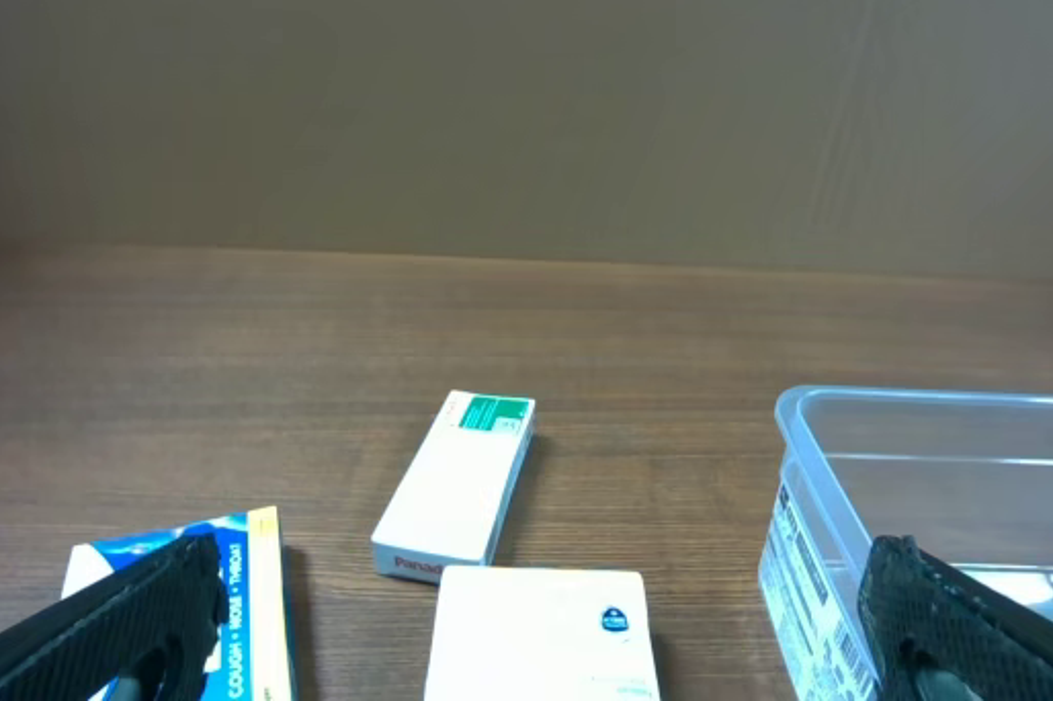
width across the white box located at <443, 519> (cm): 5.3
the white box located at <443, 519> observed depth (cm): 30.0
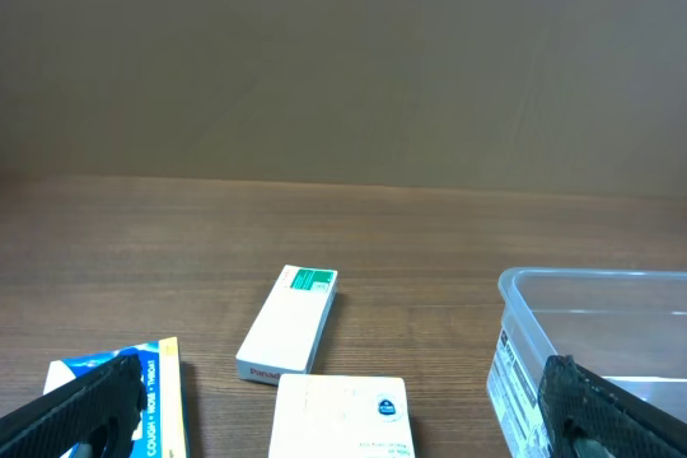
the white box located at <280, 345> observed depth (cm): 30.1
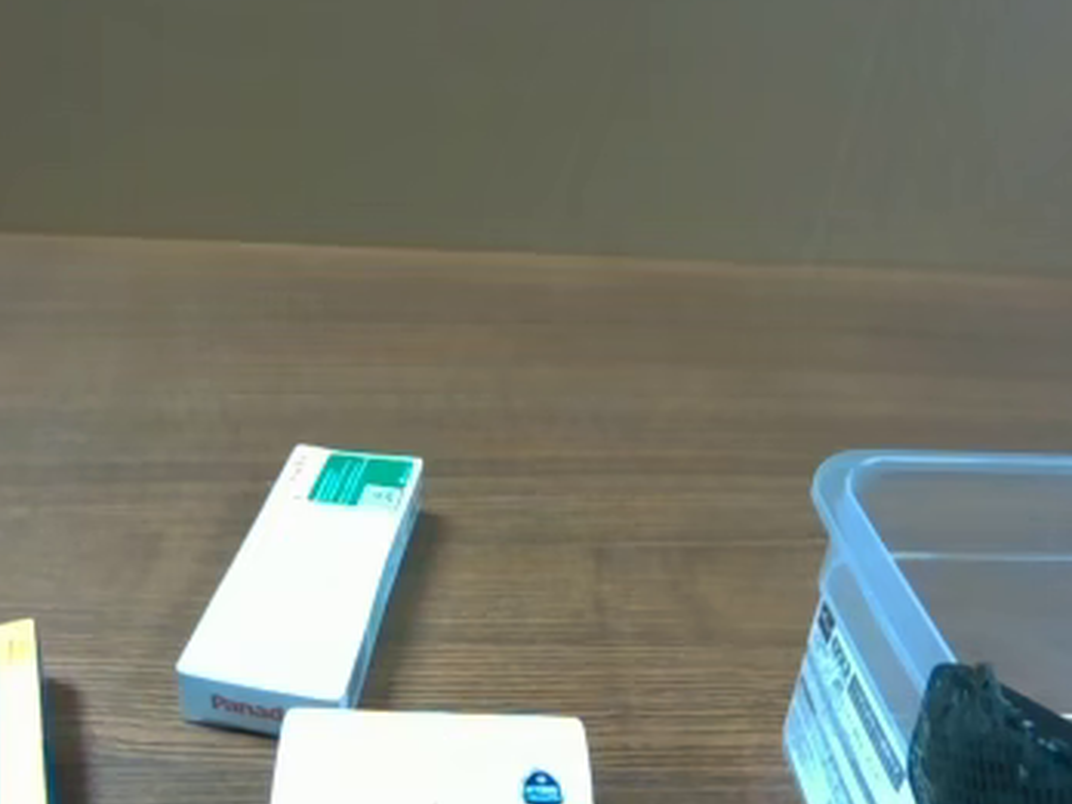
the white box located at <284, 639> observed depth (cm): 30.0
